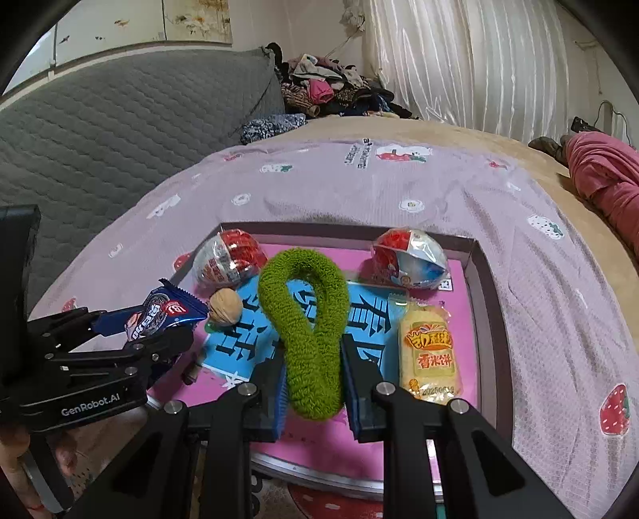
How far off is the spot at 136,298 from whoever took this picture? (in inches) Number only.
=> 9.8
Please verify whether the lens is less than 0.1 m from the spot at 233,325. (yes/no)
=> no
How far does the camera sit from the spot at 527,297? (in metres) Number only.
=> 0.178
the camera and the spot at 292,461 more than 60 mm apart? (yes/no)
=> yes
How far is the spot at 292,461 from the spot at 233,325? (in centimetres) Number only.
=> 12.9
